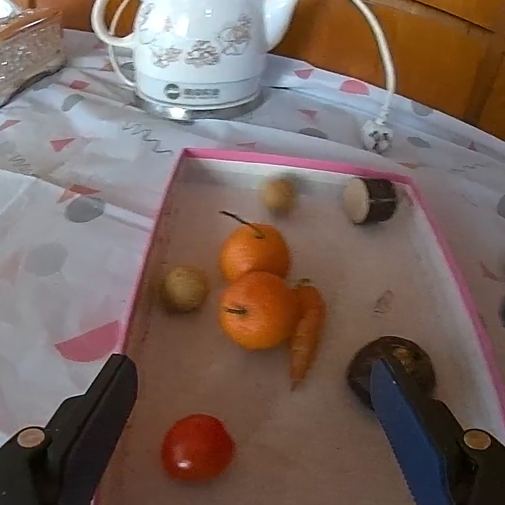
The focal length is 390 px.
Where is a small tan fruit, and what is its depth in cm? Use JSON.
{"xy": [184, 286], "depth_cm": 19.6}
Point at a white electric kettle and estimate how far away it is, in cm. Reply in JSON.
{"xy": [201, 39], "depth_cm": 32.2}
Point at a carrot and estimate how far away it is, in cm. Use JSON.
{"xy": [310, 300], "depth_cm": 20.2}
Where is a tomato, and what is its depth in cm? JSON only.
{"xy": [198, 448], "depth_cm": 13.6}
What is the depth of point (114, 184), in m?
0.29
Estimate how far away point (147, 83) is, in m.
0.37
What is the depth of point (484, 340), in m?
0.18
